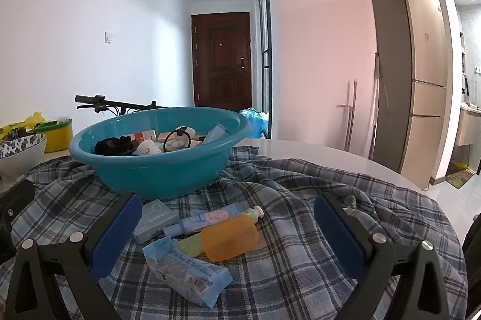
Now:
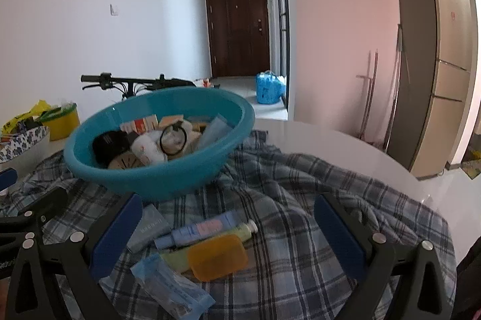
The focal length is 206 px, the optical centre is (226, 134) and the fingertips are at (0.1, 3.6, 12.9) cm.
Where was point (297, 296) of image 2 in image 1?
[313, 265]
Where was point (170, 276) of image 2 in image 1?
[184, 255]
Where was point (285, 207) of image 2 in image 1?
[286, 194]
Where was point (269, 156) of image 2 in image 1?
[263, 163]
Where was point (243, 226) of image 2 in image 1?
[250, 210]
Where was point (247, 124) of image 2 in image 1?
[243, 130]
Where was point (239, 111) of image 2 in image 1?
[236, 122]
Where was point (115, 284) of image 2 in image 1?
[120, 273]
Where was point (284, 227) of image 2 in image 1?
[288, 210]
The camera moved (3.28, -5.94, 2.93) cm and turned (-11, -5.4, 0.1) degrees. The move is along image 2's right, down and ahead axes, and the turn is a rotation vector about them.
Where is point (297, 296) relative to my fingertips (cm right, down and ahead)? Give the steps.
Match in image 1: (313, 265)
Lens distortion: too large to triangulate
Depth ≈ 14.5 cm
Right of the camera ≈ 7.0 cm
Down from the camera ≈ 15.8 cm
Offset = (right, down, depth) − fingertips = (7.0, 15.8, 14.5) − (0.1, 3.6, 12.9) = (6.9, 12.2, 1.6) cm
Is that point where the fingertips would close? no
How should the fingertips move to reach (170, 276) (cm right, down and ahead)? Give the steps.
Match in image 1: (184, 255)
Lens distortion: too large to triangulate
Depth ≈ 15.8 cm
Right of the camera ≈ -5.4 cm
Down from the camera ≈ 13.7 cm
Offset = (right, down, depth) − fingertips = (-5.4, 13.7, 15.8) − (0.1, 3.6, 12.9) = (-5.5, 10.1, 2.9) cm
Is that point where the fingertips would close? no
